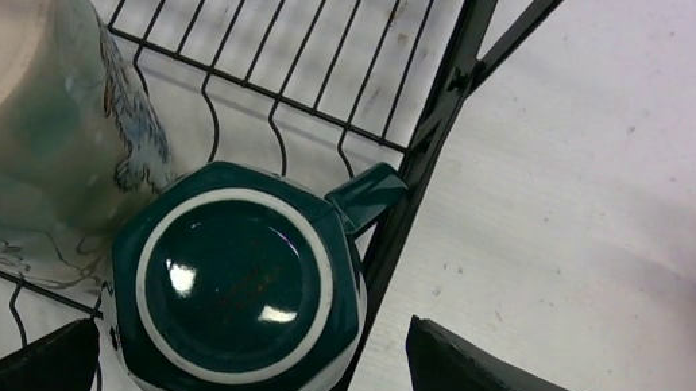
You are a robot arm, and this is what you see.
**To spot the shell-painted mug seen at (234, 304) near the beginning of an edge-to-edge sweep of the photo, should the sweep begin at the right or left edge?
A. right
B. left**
B.

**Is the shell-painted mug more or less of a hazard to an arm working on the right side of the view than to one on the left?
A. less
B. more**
A.

